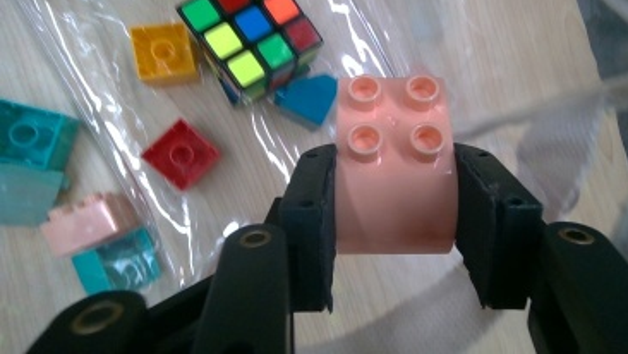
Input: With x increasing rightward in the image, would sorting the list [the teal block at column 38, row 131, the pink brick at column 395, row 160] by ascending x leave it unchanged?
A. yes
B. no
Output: A. yes
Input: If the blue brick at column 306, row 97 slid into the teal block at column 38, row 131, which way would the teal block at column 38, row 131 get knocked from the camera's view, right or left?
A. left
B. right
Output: A. left
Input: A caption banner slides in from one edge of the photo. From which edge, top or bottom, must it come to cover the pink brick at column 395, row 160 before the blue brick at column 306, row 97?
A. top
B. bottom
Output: B. bottom
